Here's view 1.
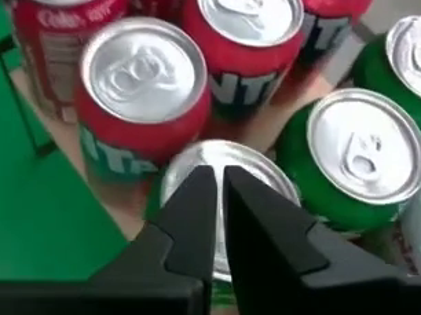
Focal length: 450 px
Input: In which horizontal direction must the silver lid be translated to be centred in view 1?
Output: left
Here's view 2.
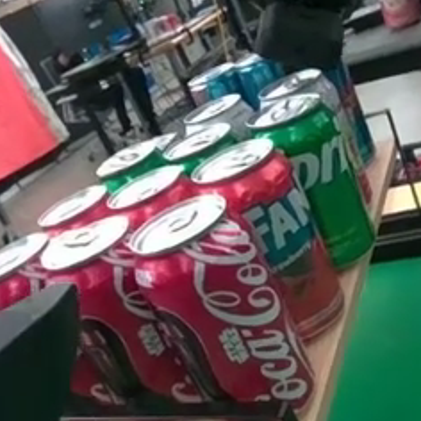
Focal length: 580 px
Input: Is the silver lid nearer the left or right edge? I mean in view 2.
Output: left
